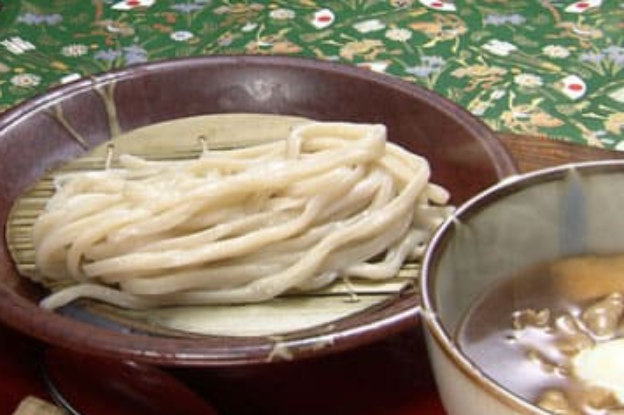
Kindly provide the distance between the bundle of white noodles at (239, 221) and the fried tofu piece at (605, 277). [mm] Just the number.
Answer:
188
How far does the camera sit from the bundle of white noodles (mm)? Just the number.
Answer:
687
Of pixel (602, 254) and pixel (277, 246), which is a longer way from the camera?
Answer:
pixel (277, 246)
What's the distance from my viewpoint to the fried tofu piece (mm)? Just the number.
Answer:
566
Pixel (602, 254) is how far from pixel (60, 361) (mm)? Just the number.
Answer:
203
Checking: how far is pixel (60, 361) from my camera right now (mm)? Just the number.
Answer:
603
